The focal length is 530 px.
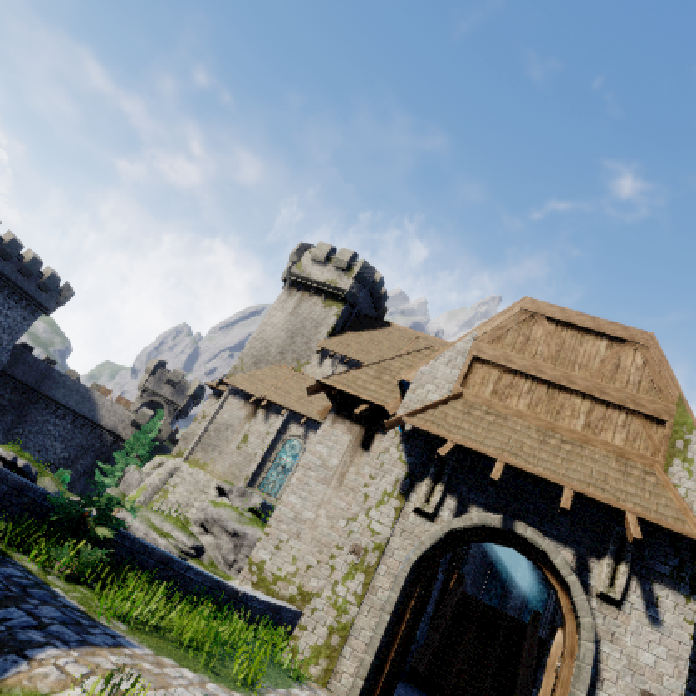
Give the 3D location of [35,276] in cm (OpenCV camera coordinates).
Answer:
(-2831, -684, 5052)

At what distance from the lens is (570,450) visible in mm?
10735

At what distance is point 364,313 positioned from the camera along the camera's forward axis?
1810 inches

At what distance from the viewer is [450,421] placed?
11.3 m

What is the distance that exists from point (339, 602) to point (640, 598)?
17.9ft

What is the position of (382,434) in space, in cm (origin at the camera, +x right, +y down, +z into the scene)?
(105, 235, 1522)

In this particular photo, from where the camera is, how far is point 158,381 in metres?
63.4

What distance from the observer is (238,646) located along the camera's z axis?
9137 millimetres

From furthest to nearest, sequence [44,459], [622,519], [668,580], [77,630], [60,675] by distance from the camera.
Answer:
[44,459]
[622,519]
[668,580]
[77,630]
[60,675]

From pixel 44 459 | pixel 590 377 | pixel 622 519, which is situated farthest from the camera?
pixel 44 459

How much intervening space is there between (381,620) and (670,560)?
537cm

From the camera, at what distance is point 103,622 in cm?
732

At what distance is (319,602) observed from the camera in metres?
10.7

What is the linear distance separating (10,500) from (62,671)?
571cm

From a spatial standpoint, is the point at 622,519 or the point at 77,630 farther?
the point at 622,519

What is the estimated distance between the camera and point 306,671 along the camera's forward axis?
1024 cm

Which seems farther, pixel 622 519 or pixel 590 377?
pixel 590 377

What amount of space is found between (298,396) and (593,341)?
2685 centimetres

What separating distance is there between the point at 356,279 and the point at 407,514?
33.4m

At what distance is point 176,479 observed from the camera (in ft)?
115

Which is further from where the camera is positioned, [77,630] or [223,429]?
[223,429]

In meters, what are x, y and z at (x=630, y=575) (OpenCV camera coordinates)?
(5.16, 4.08, 9.73)

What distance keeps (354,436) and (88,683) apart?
10.5 meters
